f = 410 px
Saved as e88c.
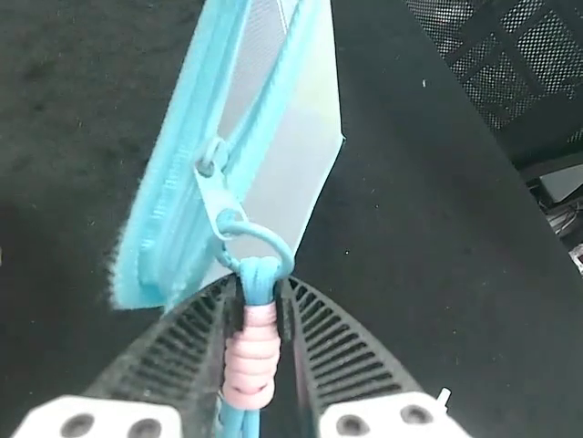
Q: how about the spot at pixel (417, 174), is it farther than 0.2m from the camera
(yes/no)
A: Yes.
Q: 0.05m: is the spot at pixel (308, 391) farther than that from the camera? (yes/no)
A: Yes.
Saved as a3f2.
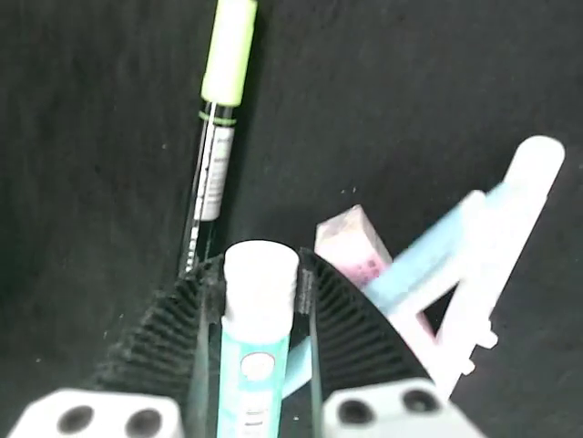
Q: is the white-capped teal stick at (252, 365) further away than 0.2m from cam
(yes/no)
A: No.
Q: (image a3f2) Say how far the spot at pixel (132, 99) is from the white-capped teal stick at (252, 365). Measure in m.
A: The spot at pixel (132, 99) and the white-capped teal stick at (252, 365) are 0.087m apart.
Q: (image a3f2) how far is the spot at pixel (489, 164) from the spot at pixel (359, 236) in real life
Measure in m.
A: Between the spot at pixel (359, 236) and the spot at pixel (489, 164), the distance is 0.045m.
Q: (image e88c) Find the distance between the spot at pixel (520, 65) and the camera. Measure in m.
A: The camera sees the spot at pixel (520, 65) at a depth of 0.479m.
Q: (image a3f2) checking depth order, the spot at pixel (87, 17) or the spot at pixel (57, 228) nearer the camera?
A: When the spot at pixel (87, 17) and the spot at pixel (57, 228) are compared by distance to the camera, the closer is the spot at pixel (87, 17).
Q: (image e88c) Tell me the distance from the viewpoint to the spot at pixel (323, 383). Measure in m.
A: As far as I can tell, the spot at pixel (323, 383) is 0.087m from the camera.
